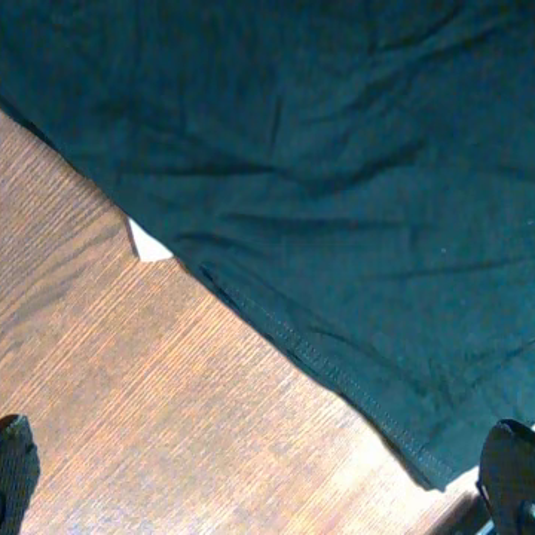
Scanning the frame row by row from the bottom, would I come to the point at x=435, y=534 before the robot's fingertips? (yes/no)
Yes.
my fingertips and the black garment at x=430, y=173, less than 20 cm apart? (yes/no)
No.
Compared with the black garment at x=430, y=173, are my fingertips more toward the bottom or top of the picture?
Bottom.
